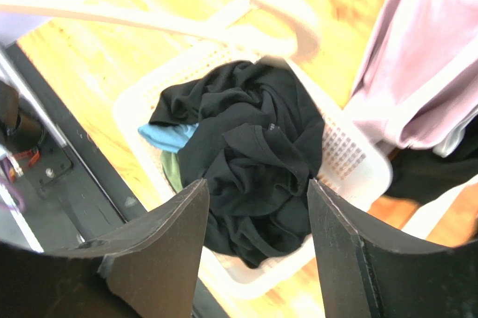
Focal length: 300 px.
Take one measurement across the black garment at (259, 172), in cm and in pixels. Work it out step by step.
Real size: about 28.1 cm
Edge pixels: (213, 70), (294, 250)
Apparent size = sqrt((294 - 213)^2 + (250 - 70)^2) = 197 px
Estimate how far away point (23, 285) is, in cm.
3.8
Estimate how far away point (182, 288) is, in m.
0.100
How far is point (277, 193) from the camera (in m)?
0.366
